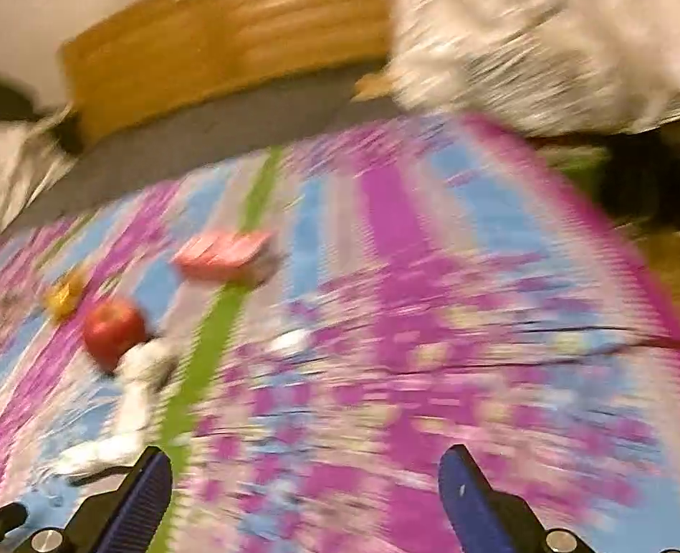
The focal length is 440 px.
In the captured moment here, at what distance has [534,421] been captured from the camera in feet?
0.855

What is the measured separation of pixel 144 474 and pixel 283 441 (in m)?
0.219

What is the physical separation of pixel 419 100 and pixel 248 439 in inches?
34.26

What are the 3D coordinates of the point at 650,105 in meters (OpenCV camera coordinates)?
(0.841, -0.493, 0.909)

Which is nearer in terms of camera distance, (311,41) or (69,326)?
(69,326)

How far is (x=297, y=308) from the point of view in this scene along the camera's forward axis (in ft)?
1.405

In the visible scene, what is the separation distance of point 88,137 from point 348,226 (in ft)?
5.956

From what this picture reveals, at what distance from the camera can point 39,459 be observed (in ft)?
1.055

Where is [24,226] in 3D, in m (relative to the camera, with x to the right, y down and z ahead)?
(-0.937, -0.185, 1.074)

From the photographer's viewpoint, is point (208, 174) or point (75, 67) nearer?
point (208, 174)

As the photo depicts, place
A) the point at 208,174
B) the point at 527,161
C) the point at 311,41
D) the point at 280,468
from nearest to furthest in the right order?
1. the point at 280,468
2. the point at 527,161
3. the point at 208,174
4. the point at 311,41

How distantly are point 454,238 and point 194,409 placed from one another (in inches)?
12.26

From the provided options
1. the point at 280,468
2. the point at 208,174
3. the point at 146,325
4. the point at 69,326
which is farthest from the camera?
the point at 208,174

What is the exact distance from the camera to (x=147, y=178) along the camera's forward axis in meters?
1.000

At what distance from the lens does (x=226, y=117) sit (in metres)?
1.295

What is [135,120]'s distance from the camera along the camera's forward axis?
5.712 feet

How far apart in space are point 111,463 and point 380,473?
0.699 feet

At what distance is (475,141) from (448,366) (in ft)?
1.699

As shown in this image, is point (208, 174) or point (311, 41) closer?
point (208, 174)

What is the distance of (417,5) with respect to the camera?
46.06 inches

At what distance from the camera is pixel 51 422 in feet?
1.185

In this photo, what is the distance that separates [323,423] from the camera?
0.304m

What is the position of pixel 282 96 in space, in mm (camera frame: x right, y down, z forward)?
(-176, -594, 1352)
